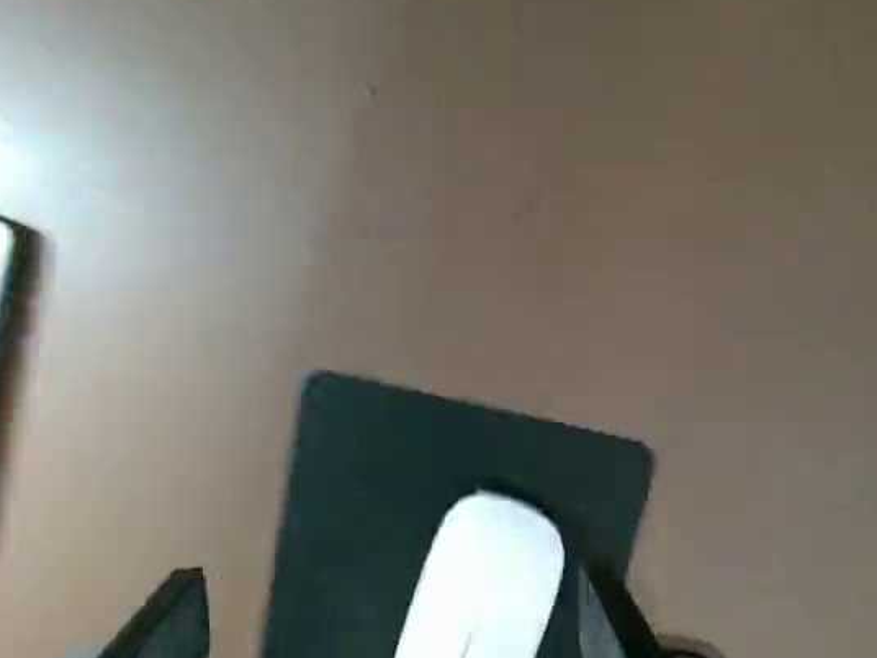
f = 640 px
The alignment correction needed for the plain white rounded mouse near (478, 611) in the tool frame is 0.027 m to the right and 0.068 m down.
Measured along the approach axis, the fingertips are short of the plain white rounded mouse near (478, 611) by 0.101 m.
